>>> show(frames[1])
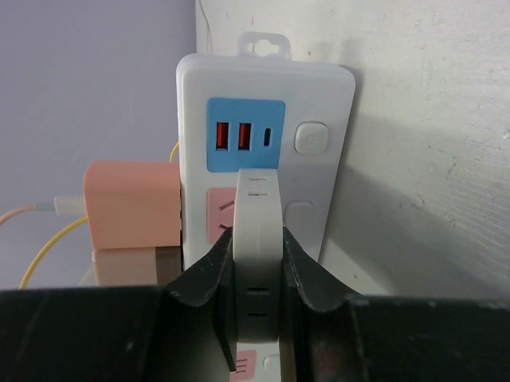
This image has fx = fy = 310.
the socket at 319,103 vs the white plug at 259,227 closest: The white plug
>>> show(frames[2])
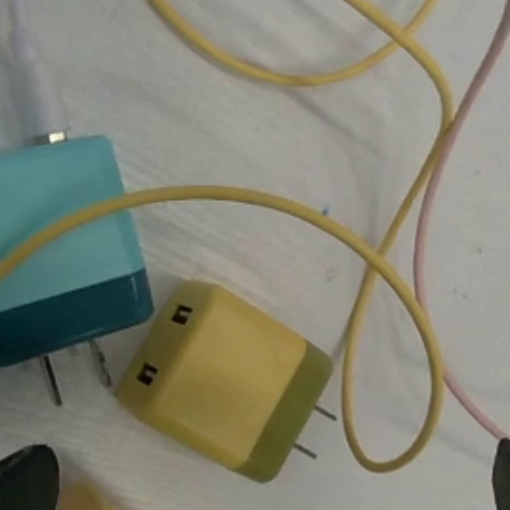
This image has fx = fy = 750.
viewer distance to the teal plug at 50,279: 16.2 cm
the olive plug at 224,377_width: 4.9 cm
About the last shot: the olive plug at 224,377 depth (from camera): 19.1 cm
